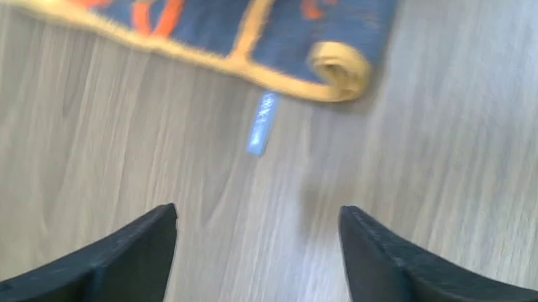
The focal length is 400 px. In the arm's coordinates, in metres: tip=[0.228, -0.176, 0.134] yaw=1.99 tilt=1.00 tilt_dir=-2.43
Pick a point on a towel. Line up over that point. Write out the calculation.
Towel: at (291, 22)
Where the gripper would land: (340, 201)
Error right in the picture ≈ -0.030 m
Error up in the picture ≈ 0.123 m
Picture right, in the arm's axes = (cos(yaw), sin(yaw)) = (cos(1.99), sin(1.99)) = (-0.407, 0.913)
Picture up, in the arm's axes = (-sin(yaw), cos(yaw)) = (-0.913, -0.407)
Move = error right × picture right + error up × picture up = -0.030 × (-0.407, 0.913) + 0.123 × (-0.913, -0.407) = (-0.100, -0.077) m
New position = tip + move = (0.228, -0.176) + (-0.100, -0.077) = (0.128, -0.253) m
Length of the move = √((-0.100)² + (-0.077)²) = 0.126 m
Lined up to begin with (within 0.02 m)? 0.126 ≥ 0.02, so no
